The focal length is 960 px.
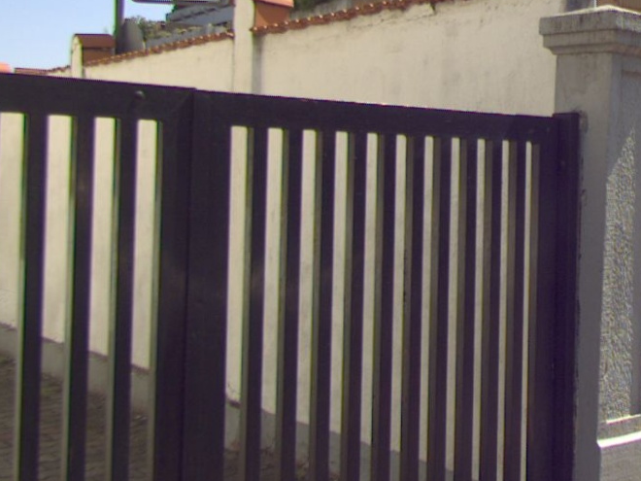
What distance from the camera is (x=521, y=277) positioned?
12.9 meters

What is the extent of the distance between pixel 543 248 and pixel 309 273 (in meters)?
12.4

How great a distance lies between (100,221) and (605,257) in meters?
13.3

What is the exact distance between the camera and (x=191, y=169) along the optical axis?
239cm

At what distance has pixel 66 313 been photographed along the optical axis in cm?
725

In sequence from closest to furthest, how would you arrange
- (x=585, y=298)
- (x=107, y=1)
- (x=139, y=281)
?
(x=139, y=281)
(x=107, y=1)
(x=585, y=298)

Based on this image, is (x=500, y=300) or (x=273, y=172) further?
(x=500, y=300)

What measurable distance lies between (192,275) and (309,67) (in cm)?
150

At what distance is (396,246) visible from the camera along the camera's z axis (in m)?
4.10

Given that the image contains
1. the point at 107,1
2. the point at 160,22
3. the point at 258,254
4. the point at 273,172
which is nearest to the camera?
the point at 273,172

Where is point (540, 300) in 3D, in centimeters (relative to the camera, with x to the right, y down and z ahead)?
(240, 65, 1045)

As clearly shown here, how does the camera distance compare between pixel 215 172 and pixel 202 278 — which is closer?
pixel 215 172

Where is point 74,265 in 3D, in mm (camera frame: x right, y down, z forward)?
(-1637, 144, 7181)

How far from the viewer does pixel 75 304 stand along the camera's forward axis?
23.4 ft

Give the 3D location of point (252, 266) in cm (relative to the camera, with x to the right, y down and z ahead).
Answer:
(-32, 12, 505)

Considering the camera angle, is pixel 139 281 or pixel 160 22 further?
pixel 160 22

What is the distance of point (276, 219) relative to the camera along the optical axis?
2.48 metres

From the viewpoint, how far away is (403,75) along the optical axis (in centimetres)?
404

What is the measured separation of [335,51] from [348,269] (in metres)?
0.97

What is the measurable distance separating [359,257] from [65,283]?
3.42 m

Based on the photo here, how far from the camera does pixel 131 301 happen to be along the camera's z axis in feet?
20.8

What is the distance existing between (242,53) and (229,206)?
2.79 m

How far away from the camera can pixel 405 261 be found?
13.3ft
